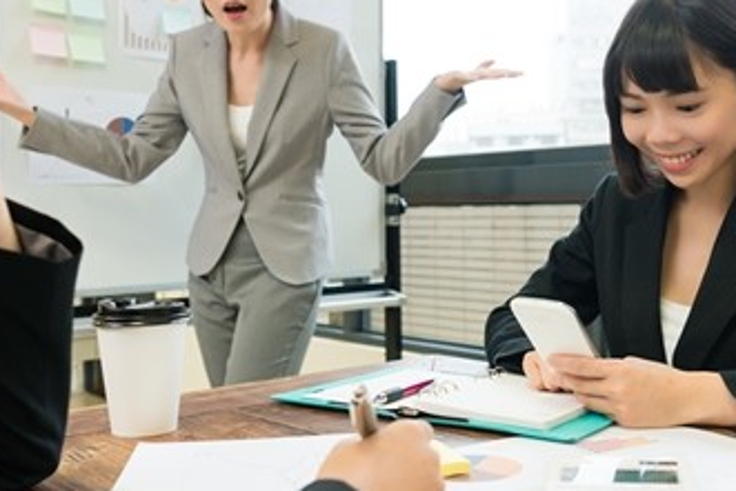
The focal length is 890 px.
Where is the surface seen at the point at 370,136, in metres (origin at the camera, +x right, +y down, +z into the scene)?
(0.01, -0.26, 2.16)

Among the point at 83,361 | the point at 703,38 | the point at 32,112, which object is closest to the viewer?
the point at 703,38

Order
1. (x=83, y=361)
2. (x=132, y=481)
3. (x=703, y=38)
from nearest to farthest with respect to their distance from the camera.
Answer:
1. (x=132, y=481)
2. (x=703, y=38)
3. (x=83, y=361)

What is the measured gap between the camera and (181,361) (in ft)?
3.50

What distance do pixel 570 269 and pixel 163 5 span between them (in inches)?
54.6

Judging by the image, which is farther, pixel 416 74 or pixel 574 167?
pixel 416 74

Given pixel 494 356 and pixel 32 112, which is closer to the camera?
pixel 494 356

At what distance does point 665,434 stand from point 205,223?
1.45 metres

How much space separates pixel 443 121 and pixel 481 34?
113 centimetres

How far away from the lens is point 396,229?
2849mm

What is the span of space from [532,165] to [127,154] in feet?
4.08

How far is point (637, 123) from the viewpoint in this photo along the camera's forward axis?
1.37 meters

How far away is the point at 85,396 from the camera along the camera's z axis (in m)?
3.32

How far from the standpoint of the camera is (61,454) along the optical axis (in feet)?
2.92

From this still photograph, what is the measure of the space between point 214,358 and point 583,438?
141 cm

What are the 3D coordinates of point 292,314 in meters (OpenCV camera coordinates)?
(-0.17, 0.16, 2.12)

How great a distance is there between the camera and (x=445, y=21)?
3.25 m

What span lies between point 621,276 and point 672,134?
0.79 ft

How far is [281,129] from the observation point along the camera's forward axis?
211 centimetres

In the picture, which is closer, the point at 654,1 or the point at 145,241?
the point at 654,1

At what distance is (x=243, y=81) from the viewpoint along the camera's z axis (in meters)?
2.18

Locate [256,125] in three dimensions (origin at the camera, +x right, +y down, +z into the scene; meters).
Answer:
(-0.26, -0.28, 2.11)

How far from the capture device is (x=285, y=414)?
1126 millimetres
